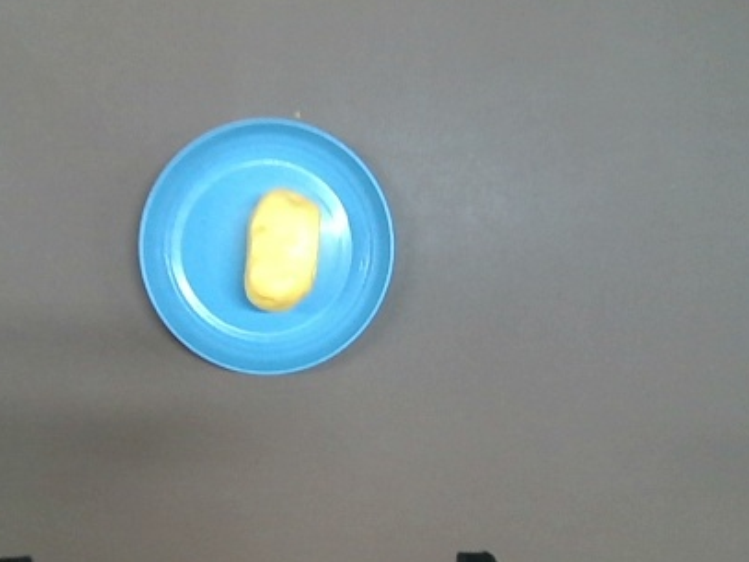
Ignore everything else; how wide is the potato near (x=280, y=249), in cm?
5.3 centimetres.

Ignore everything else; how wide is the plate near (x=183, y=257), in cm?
19.8 centimetres.

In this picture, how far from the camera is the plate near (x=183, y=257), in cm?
56.2 centimetres.

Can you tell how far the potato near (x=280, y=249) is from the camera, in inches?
20.5 inches.

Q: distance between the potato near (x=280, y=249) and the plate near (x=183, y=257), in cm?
8.8 centimetres.

